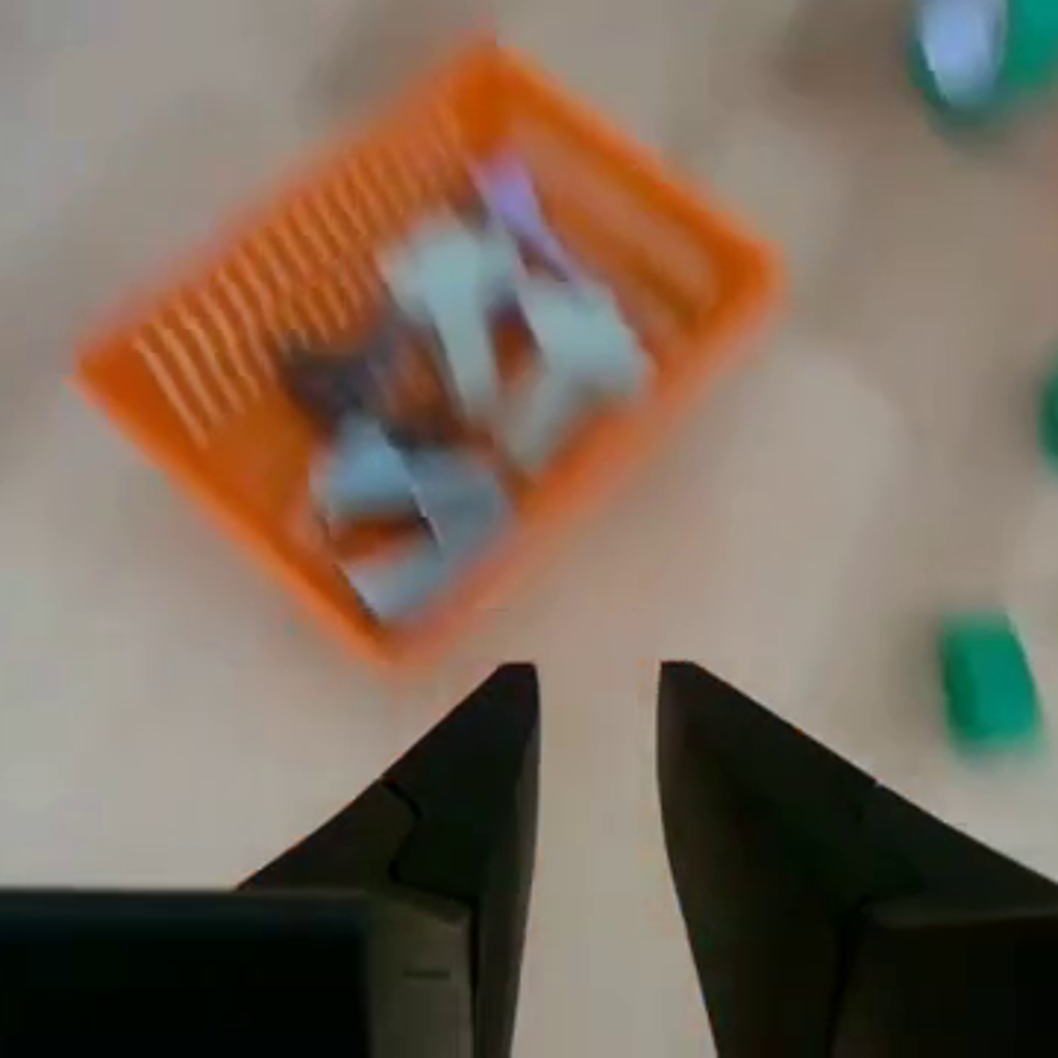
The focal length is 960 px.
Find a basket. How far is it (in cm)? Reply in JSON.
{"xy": [180, 371], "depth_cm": 25.5}
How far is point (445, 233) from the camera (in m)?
0.289
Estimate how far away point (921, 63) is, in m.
0.351
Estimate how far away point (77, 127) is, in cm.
31.9
